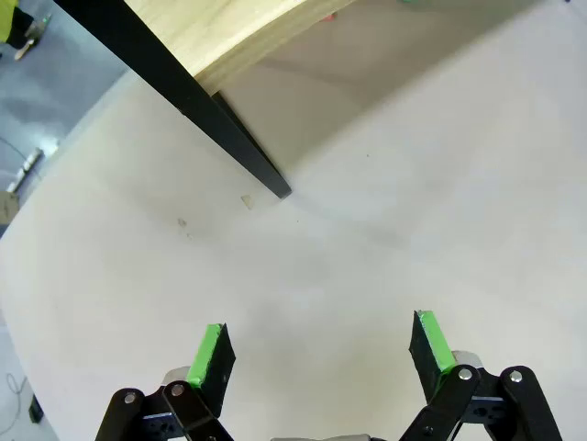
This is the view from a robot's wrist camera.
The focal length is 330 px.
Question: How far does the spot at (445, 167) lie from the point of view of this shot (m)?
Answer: 0.232 m

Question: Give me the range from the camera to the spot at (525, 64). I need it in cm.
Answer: 22.7 cm

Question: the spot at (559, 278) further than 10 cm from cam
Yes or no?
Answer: yes

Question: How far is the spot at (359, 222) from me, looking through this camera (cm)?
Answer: 23.9 cm

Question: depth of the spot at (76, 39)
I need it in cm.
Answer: 161.1 cm

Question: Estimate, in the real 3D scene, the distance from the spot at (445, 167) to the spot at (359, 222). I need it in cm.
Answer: 7.8 cm

